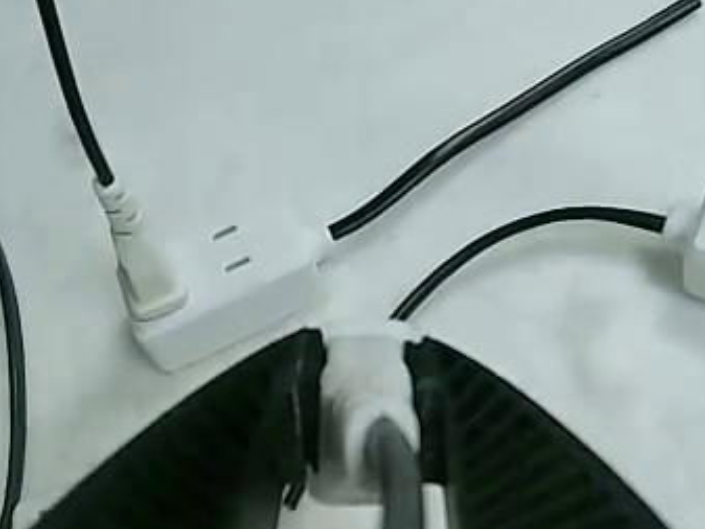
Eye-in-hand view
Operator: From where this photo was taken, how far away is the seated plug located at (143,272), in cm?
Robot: Approx. 23.2 cm.
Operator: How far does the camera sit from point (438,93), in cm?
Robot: Approx. 28.4 cm.
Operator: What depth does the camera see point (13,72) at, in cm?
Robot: Approx. 34.0 cm.
